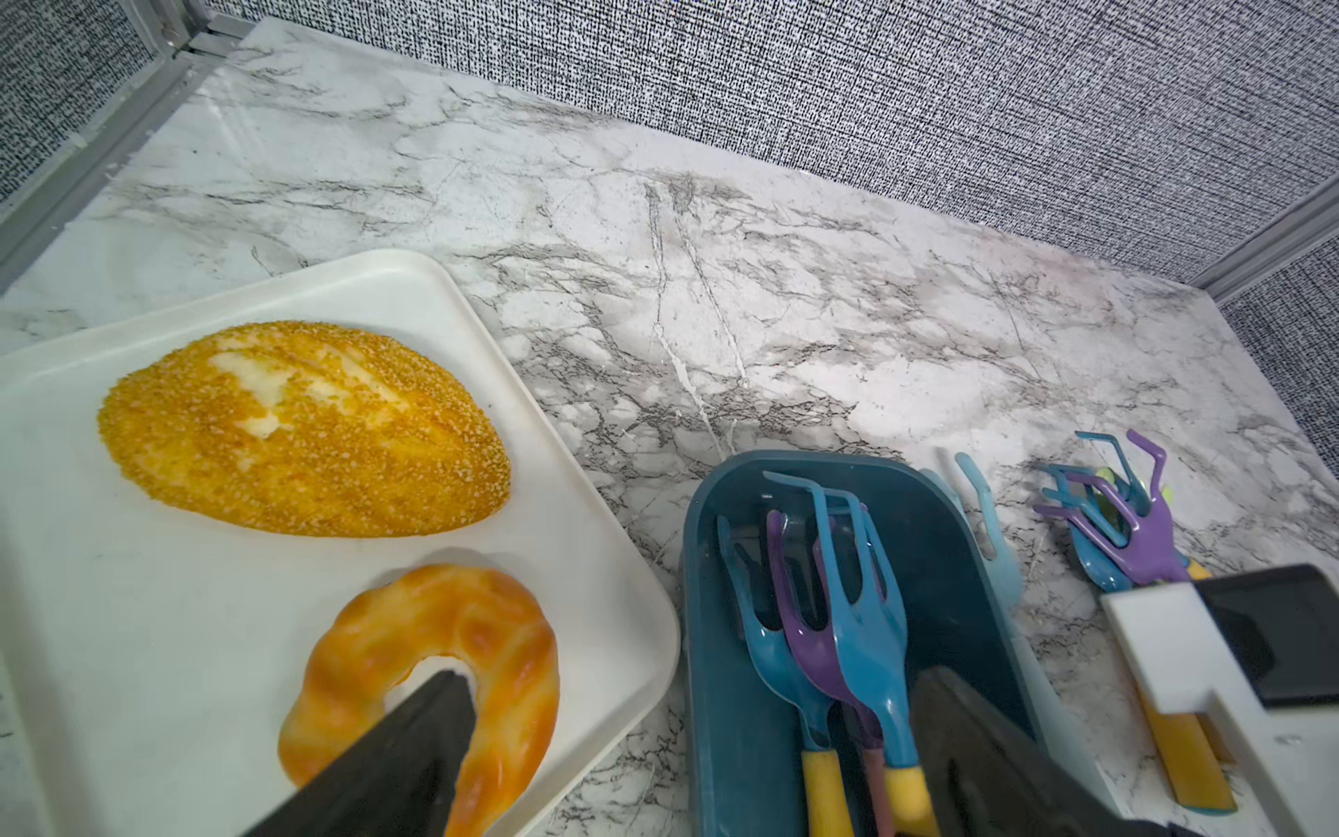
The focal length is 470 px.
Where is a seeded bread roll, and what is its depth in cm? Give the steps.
Location: (295, 428)
Opposite edges: (298, 533), (312, 323)
Size in the image = sqrt((312 - 298)^2 + (533 - 323)^2) = 210 px
Real size: about 8.8 cm
Depth = focal length * real size / size in the image = 470 * 8.8 / 210 = 19.7 cm
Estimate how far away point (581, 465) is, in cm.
28.2
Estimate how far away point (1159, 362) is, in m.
0.503
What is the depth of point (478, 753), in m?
0.185
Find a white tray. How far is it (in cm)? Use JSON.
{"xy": [164, 612], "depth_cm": 20.0}
